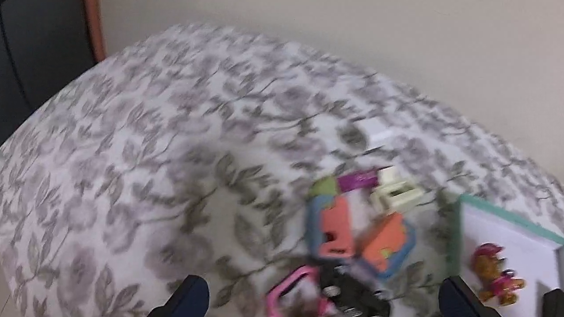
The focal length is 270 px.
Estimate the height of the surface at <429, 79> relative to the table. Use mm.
Around 31mm.

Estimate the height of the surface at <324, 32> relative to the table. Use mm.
Around 40mm.

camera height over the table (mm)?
Around 241mm.

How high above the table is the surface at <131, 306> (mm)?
Around 0mm.

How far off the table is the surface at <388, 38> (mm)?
Around 74mm.

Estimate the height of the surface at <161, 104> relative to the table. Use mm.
Around 0mm.

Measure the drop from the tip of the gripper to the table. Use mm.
Around 116mm.

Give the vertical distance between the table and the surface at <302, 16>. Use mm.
Around 64mm.

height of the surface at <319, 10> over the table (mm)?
Around 86mm.

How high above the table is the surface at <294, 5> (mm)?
Around 85mm.

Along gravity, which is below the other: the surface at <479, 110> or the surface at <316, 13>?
The surface at <479, 110>.

